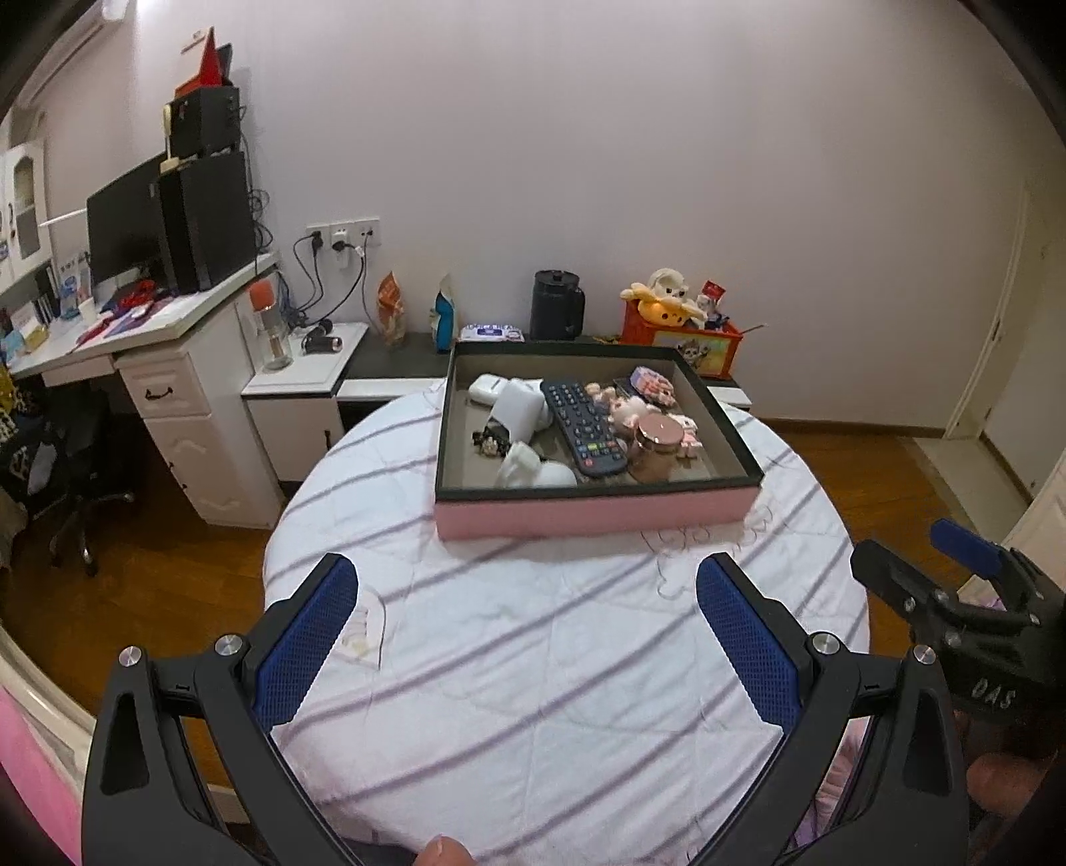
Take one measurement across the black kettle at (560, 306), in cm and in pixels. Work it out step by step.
Physical span ≈ 15.1 cm
Endpoints: (531, 304), (584, 308)
Span in the image = √((584 − 531)² + (308 − 304)²) = 53 px
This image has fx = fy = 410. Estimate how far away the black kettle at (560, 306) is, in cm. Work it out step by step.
Distance from the camera = focal length × physical span / span in the image = 410 × 15.1 / 53 = 116.8 cm
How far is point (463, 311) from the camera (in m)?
1.25
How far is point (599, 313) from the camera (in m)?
1.27
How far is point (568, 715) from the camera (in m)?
0.22
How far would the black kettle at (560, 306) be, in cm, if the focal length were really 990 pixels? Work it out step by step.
Distance from the camera = focal length × physical span / span in the image = 990 × 15.1 / 53 = 282.1 cm
